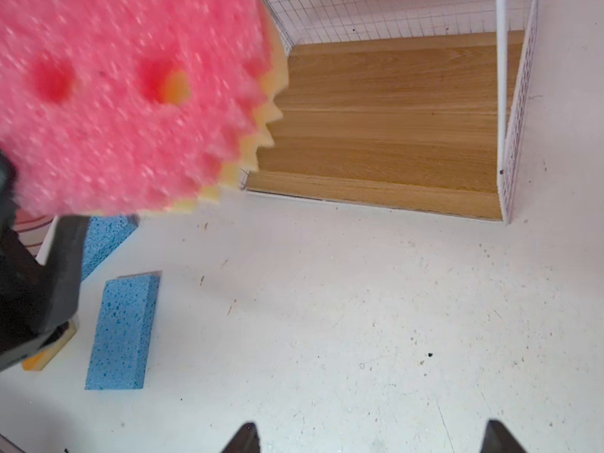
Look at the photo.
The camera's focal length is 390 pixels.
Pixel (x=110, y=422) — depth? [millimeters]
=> About 476mm.
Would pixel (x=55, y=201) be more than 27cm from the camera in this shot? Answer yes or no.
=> No.
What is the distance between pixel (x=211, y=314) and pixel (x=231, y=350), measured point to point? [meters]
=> About 0.049m.
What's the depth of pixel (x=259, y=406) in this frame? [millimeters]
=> About 388mm.
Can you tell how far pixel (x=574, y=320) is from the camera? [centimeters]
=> About 27.3cm.
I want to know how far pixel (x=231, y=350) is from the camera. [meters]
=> About 0.425m.
